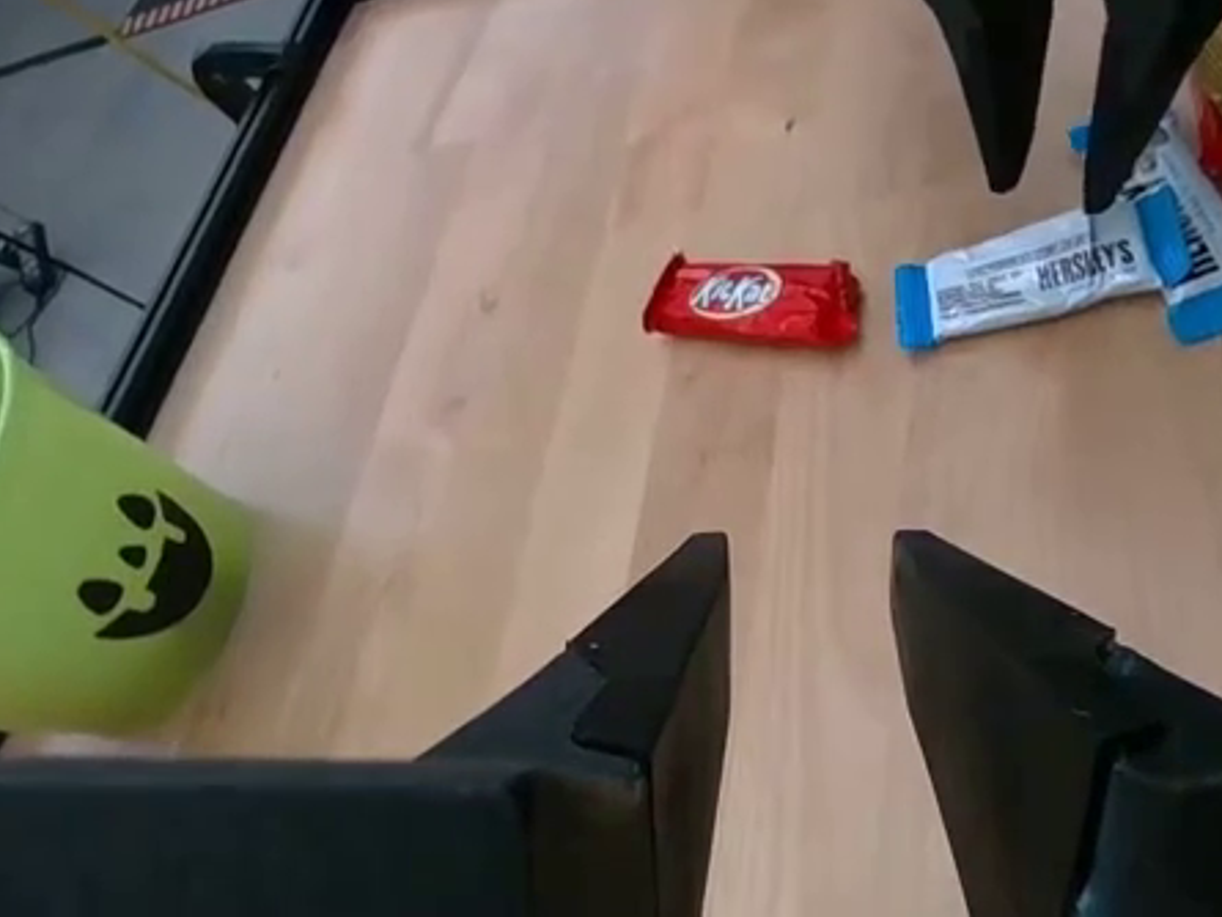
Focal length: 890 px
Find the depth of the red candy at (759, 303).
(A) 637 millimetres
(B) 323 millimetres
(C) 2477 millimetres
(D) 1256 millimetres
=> B
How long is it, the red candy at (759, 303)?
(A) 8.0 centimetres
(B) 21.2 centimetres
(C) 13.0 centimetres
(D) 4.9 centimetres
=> A
